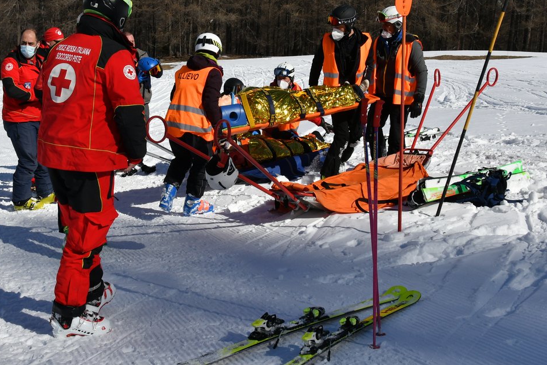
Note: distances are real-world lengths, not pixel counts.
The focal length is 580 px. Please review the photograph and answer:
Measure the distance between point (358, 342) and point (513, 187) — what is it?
3.30m

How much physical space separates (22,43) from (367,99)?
3.81 metres

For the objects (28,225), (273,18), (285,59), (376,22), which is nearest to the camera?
(28,225)

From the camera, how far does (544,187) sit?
580cm

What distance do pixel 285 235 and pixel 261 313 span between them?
154 centimetres

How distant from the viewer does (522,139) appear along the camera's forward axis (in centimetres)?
824

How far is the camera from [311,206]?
5456mm

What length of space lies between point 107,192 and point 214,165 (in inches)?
91.8

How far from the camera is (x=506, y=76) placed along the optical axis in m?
15.1

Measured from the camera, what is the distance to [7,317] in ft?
11.7

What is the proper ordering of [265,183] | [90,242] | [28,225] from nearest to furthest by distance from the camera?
1. [90,242]
2. [28,225]
3. [265,183]

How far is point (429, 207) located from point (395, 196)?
12.3 inches

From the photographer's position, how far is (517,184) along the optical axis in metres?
5.84

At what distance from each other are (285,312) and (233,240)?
1.55 m

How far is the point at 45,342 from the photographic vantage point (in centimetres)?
327

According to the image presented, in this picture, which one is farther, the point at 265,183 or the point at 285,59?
the point at 285,59

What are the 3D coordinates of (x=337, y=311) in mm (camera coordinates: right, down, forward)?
(361, 740, 3471)

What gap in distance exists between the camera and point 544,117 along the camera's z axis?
9678mm

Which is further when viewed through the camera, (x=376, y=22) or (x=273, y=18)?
(x=273, y=18)

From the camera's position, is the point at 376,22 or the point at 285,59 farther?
the point at 376,22

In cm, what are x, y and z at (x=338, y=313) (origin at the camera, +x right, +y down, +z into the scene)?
(36, 74, 343)

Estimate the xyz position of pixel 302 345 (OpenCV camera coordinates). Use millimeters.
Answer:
(144, 839, 3100)

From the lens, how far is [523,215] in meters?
5.04
